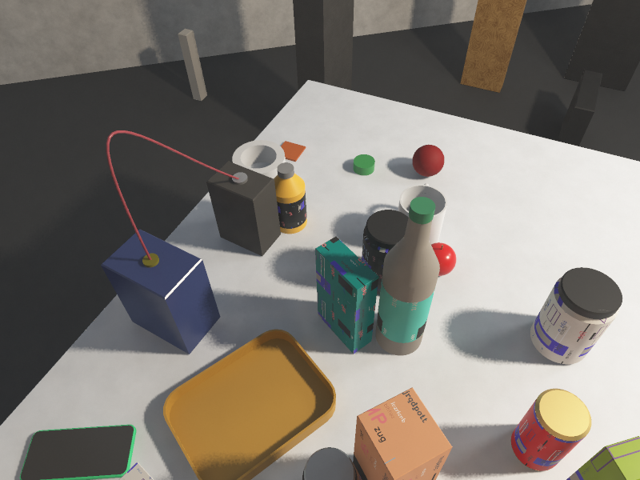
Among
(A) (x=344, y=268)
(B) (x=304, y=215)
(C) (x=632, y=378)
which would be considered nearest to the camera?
(A) (x=344, y=268)

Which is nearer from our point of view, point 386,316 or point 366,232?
point 386,316

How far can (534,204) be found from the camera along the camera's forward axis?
1025 millimetres

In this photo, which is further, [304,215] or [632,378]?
[304,215]

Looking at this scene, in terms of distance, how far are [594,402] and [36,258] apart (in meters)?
2.011

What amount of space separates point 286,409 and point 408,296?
0.827ft

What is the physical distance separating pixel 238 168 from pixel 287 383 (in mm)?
376

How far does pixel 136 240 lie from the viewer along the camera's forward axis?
2.526ft

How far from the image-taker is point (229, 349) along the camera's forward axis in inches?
32.45

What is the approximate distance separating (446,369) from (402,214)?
253mm

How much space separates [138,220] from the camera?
215.6cm

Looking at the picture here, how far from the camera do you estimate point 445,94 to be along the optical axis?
272.7 cm

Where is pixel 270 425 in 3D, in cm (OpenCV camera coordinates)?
(-7.3, 26.9, 73.8)

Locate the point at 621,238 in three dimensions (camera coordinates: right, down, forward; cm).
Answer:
(57.0, -0.2, 96.1)

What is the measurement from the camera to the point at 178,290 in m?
0.720

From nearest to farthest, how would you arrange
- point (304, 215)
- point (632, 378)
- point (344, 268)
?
point (344, 268), point (632, 378), point (304, 215)

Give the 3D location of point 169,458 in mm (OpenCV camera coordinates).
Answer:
(-212, 307, 713)

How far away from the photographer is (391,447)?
513 mm

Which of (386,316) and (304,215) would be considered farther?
(304,215)

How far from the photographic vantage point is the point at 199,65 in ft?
8.572

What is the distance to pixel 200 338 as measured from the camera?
0.828 meters

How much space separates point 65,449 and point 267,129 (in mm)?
780

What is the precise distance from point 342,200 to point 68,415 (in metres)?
0.615
